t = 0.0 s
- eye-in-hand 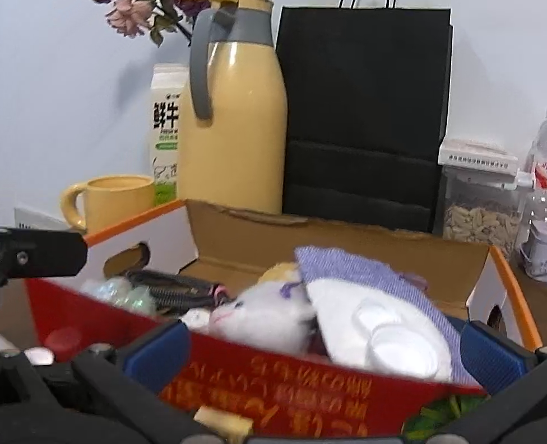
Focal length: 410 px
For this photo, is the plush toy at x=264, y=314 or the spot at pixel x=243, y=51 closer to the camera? plush toy at x=264, y=314
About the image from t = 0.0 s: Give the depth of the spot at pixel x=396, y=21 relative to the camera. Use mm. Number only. 479
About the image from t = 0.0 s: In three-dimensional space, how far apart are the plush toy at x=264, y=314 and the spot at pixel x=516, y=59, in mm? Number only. 538
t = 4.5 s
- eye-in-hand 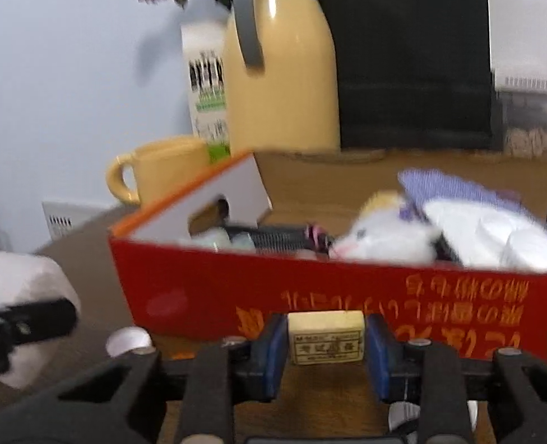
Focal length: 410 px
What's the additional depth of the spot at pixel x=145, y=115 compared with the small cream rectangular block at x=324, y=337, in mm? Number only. 745
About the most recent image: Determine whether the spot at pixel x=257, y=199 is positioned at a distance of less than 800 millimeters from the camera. Yes
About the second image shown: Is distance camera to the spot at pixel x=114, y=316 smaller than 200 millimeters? No
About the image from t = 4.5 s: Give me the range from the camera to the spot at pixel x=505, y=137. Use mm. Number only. 463
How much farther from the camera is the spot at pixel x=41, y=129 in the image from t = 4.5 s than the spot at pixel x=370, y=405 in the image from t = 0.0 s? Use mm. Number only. 903
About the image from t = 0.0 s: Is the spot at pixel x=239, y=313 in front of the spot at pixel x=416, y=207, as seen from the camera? Yes
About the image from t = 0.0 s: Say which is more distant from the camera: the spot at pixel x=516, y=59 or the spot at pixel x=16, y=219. spot at pixel x=16, y=219
